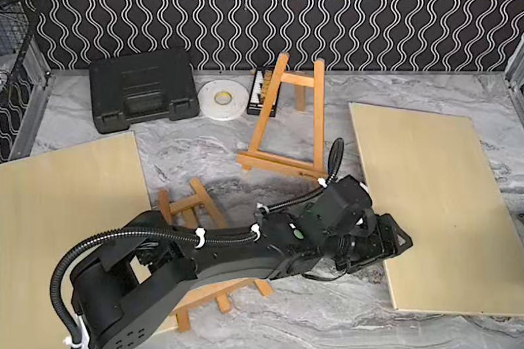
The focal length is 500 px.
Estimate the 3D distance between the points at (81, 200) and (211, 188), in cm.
25.9
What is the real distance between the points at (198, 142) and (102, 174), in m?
0.21
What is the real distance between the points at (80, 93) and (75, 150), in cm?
16.0
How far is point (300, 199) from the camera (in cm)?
70.5
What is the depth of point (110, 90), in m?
1.13
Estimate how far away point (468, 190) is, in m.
1.03
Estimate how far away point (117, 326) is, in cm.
48.0
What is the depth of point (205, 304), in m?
0.87
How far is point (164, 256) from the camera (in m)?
0.53
